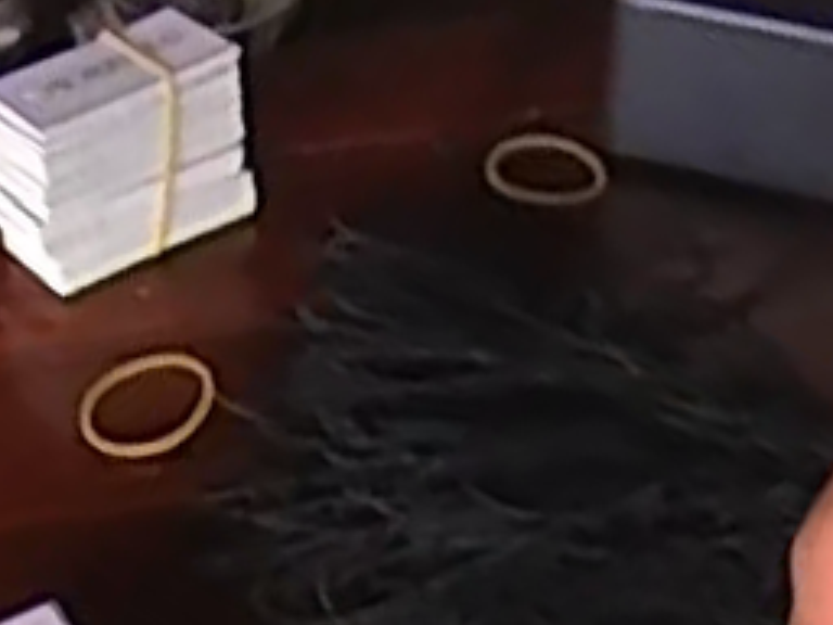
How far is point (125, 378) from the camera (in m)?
0.448
